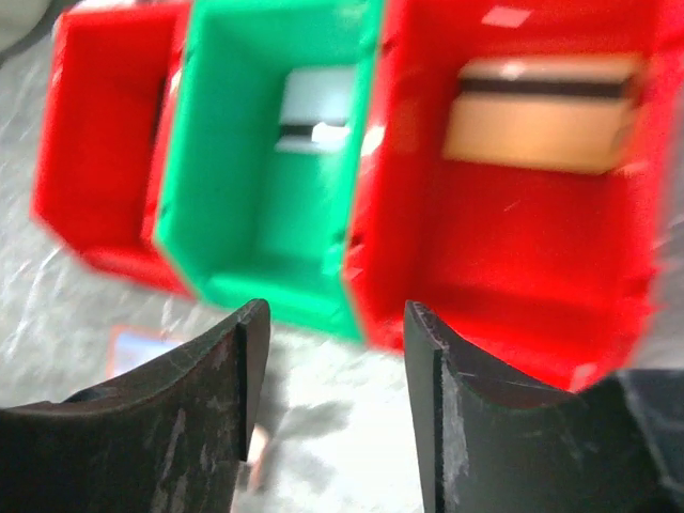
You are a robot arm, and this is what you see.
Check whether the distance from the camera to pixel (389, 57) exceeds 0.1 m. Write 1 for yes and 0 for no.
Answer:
1
